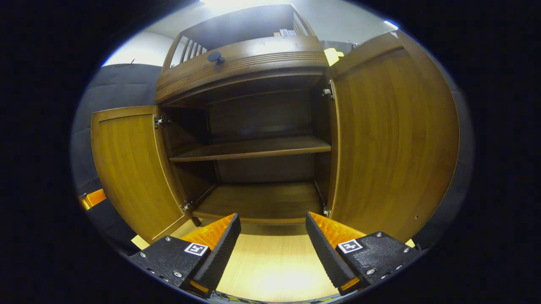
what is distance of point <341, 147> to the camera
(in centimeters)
About 28 centimeters.
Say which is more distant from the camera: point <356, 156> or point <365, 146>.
Point <356, 156>.
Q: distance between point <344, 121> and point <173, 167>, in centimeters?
About 59 centimeters.
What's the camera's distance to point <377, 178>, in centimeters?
About 16 centimeters.
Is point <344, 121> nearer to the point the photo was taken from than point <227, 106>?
Yes.
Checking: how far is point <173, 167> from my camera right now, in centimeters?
About 43 centimeters.
